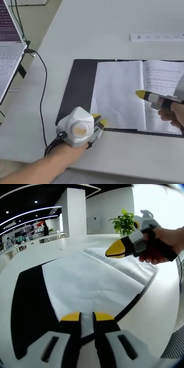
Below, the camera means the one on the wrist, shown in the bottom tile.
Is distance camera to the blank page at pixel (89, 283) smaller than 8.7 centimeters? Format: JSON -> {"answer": false}
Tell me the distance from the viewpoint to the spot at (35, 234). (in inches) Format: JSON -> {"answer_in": 125.1}
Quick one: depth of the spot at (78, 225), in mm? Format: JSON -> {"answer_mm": 2437}
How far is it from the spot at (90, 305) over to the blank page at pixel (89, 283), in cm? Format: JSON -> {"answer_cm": 5.7}
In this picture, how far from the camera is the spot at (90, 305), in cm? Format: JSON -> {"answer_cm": 13.3}
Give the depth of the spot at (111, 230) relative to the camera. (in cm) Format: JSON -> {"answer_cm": 256.0}
